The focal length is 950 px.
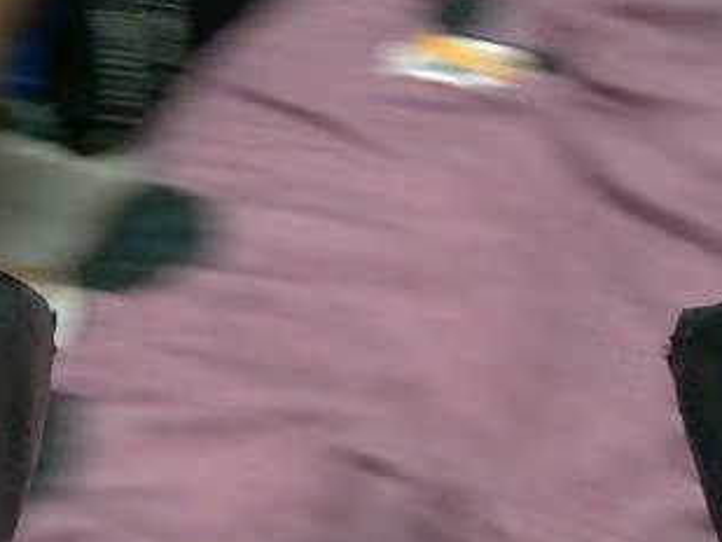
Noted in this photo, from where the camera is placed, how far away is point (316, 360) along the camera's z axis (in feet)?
1.327

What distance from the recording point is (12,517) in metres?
0.089

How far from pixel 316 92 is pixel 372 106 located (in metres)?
0.038

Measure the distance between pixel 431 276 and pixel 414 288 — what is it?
1.4 cm

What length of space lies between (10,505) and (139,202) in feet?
1.416

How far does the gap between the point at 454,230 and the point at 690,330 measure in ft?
1.285

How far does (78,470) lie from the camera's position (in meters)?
0.344

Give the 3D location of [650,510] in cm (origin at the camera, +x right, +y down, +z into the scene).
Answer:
(10.4, 8.6, 34.9)

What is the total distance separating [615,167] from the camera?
538mm

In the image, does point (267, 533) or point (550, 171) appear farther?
point (550, 171)

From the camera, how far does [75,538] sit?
12.60 inches

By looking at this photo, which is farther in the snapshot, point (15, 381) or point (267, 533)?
point (267, 533)

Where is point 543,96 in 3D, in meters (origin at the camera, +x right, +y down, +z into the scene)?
(0.112, -0.108, 0.602)

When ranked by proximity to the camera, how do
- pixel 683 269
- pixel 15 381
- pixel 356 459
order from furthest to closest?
pixel 683 269
pixel 356 459
pixel 15 381

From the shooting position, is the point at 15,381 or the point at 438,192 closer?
the point at 15,381

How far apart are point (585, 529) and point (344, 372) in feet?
0.402

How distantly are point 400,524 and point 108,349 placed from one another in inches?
6.58

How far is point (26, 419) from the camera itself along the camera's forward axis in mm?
92

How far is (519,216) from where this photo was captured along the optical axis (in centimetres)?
50.8

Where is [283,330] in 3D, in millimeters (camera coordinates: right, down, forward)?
(-35, 27, 419)

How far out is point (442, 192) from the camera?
52.1 cm

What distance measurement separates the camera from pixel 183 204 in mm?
497

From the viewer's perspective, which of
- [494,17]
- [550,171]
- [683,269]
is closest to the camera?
[683,269]
